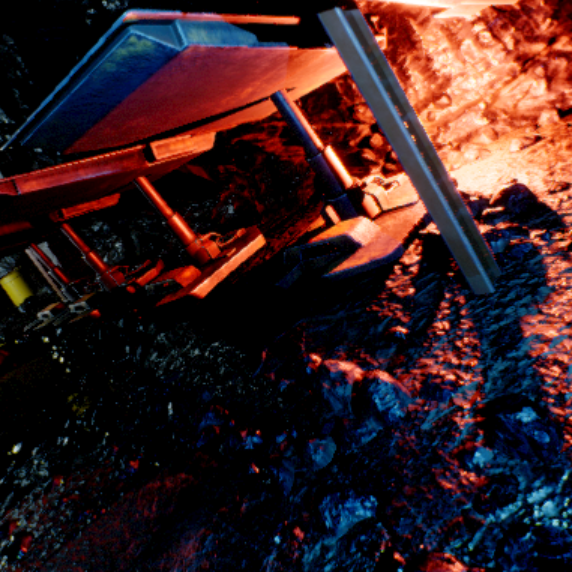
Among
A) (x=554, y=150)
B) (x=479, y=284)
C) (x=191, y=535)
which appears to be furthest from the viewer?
(x=554, y=150)

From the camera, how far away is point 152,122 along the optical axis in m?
3.57

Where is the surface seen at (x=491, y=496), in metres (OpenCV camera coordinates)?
(0.71, 0.72, 1.94)

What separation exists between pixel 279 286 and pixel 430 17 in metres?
3.43

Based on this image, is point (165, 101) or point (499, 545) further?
point (165, 101)

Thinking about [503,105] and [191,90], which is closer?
[191,90]

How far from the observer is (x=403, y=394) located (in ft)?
8.28

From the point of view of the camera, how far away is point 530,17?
4857 mm

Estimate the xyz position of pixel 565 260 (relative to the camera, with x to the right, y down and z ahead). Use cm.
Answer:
(149, -17, 280)

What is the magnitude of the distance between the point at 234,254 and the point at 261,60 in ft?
11.0

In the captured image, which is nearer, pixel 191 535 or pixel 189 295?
pixel 191 535

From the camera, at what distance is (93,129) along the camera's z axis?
3180 mm

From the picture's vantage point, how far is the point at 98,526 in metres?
2.96

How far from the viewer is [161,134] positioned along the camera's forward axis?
4050mm

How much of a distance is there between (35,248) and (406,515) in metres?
9.50

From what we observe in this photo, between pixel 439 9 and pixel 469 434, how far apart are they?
2.49 m

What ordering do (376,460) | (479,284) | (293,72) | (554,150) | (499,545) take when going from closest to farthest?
1. (499,545)
2. (376,460)
3. (479,284)
4. (293,72)
5. (554,150)

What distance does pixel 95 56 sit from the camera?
2357 mm

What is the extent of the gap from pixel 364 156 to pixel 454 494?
5.06m

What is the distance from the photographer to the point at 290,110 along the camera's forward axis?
4.32 m

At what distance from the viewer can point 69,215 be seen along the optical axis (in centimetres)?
736

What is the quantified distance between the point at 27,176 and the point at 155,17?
2898mm

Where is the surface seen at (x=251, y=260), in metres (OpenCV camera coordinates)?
(-0.46, -0.36, 5.96)
